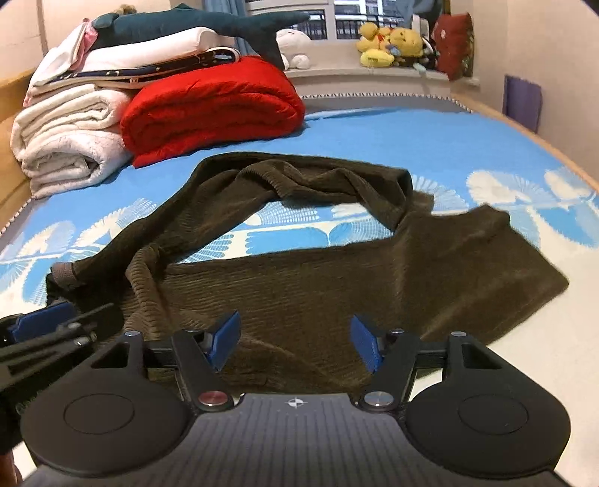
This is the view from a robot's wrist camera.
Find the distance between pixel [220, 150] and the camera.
79.1 centimetres
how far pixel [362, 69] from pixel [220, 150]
82.4 centimetres
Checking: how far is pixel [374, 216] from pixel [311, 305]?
22.1 centimetres
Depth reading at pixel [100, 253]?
33.4 centimetres
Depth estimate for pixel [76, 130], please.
67.8 centimetres
